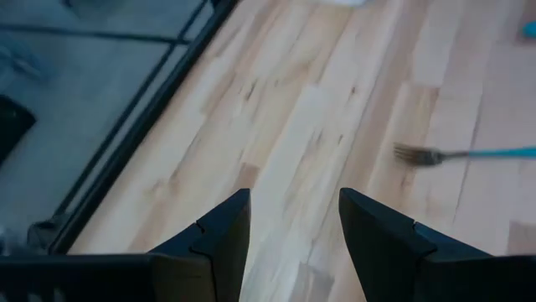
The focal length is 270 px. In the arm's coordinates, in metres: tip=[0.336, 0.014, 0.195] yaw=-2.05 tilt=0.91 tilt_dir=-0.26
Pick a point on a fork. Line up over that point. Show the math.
Fork: pixel (415, 155)
Going straight down, the gripper lands at: (334, 268)
Gap right in the picture ≈ 0.106 m
Gap up in the picture ≈ 0.116 m
Picture right, in the arm's axes = (cos(yaw), sin(yaw)) = (cos(-2.05), sin(-2.05)) = (-0.461, -0.887)
Picture up, in the arm's axes = (-sin(yaw), cos(yaw)) = (0.887, -0.461)
Move = gap right × picture right + gap up × picture up = 0.106 × (-0.461, -0.887) + 0.116 × (0.887, -0.461) = (0.054, -0.147) m
New position = tip + move = (0.336, 0.014) + (0.054, -0.147) = (0.390, -0.133) m
Length of the move = √(0.054² + (-0.147)²) = 0.157 m
Lined up to begin with (within 0.02 m)? 0.157 ≥ 0.02, so no
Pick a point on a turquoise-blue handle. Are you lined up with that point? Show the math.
Turquoise-blue handle: pixel (522, 152)
Going straight down, the gripper lands at: (334, 268)
Gap right in the picture ≈ 0.205 m
Gap up in the picture ≈ 0.103 m
Picture right, in the arm's axes = (cos(yaw), sin(yaw)) = (cos(-2.05), sin(-2.05)) = (-0.461, -0.887)
Picture up, in the arm's axes = (-sin(yaw), cos(yaw)) = (0.887, -0.461)
Move = gap right × picture right + gap up × picture up = 0.205 × (-0.461, -0.887) + 0.103 × (0.887, -0.461) = (-0.003, -0.229) m
New position = tip + move = (0.336, 0.014) + (-0.003, -0.229) = (0.333, -0.215) m
Length of the move = √((-0.003)² + (-0.229)²) = 0.229 m
Lined up (within 0.02 m)? 0.229 ≥ 0.02, so no
